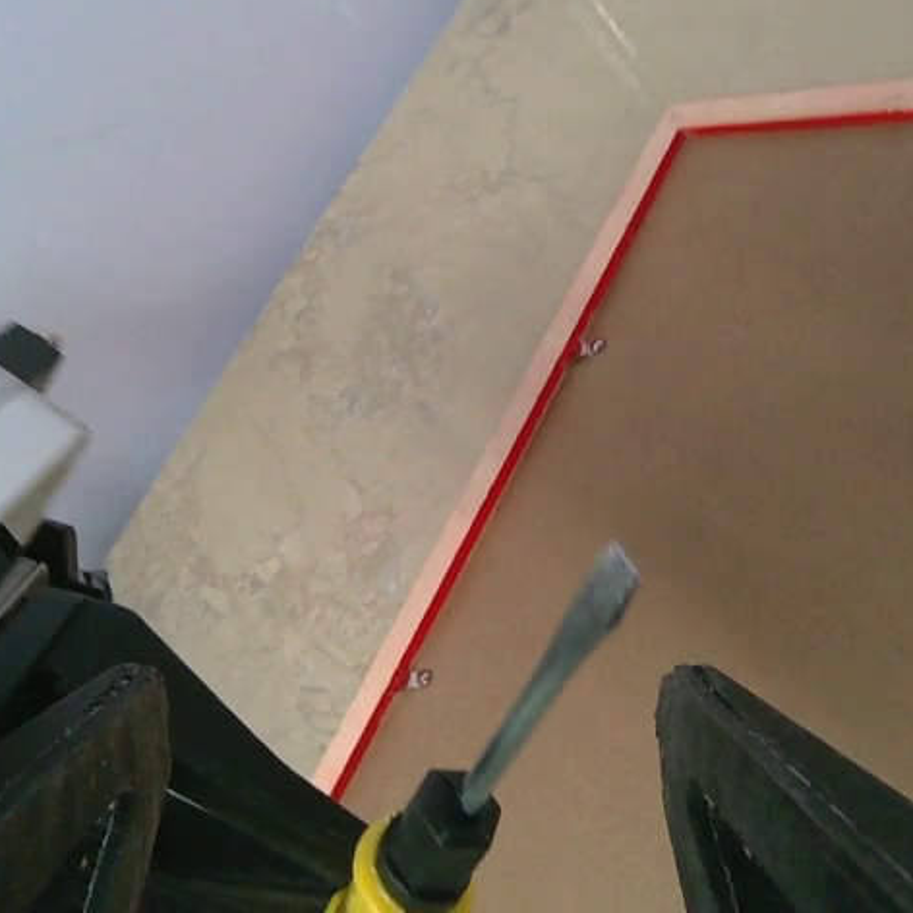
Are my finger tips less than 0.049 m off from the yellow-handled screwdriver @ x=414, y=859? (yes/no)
Yes
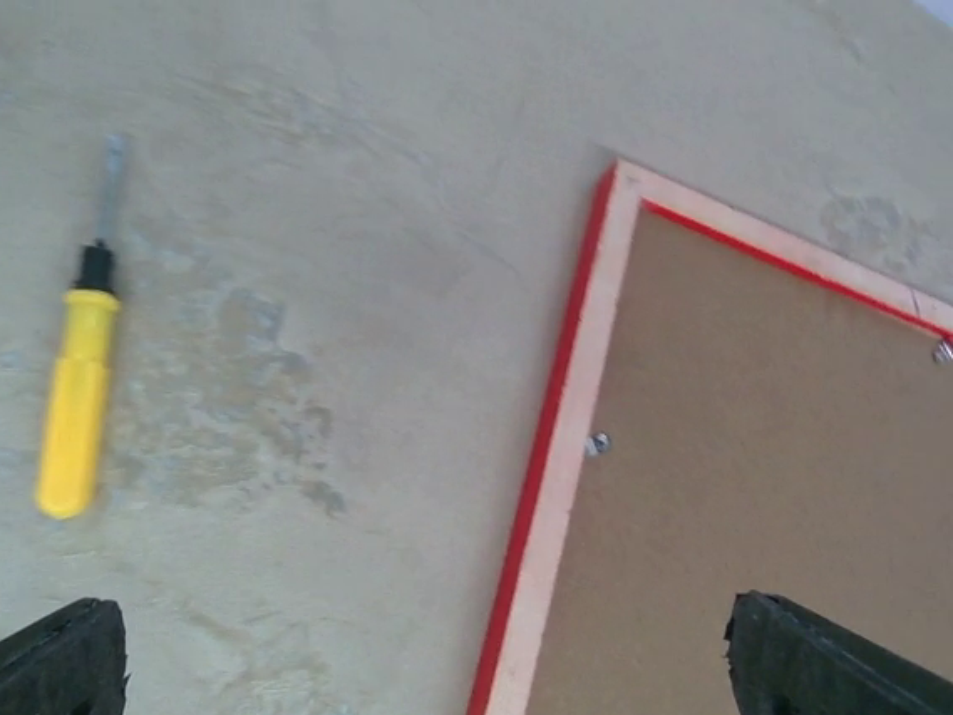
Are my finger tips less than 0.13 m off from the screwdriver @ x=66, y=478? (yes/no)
No
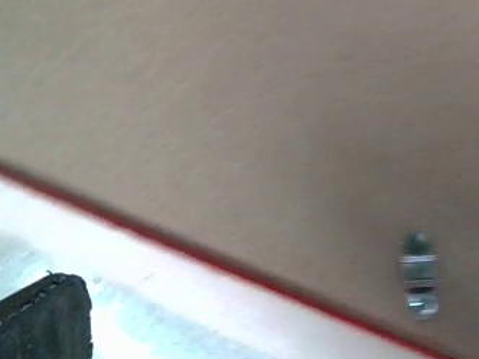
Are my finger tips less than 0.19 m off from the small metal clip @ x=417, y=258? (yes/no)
Yes
